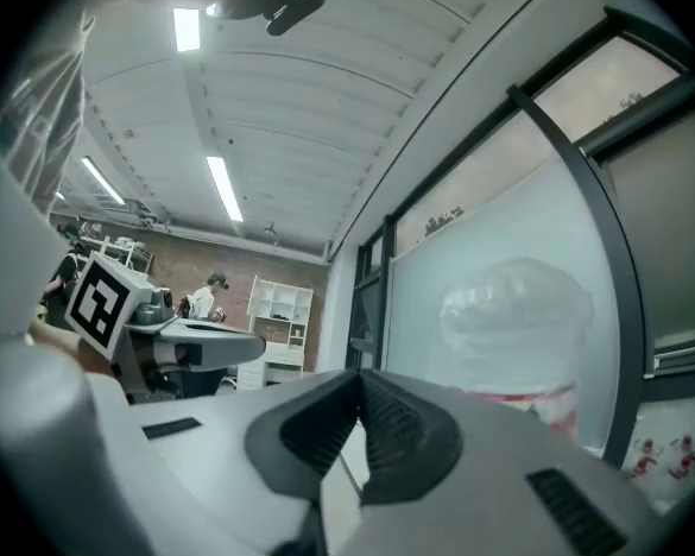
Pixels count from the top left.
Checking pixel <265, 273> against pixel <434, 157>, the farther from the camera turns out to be pixel <265, 273>.
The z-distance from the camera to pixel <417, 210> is 1.60 meters.
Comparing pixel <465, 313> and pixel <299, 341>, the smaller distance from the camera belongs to pixel <465, 313>.
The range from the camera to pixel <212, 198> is 2.37 meters.
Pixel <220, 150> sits 1.56 meters from the camera.
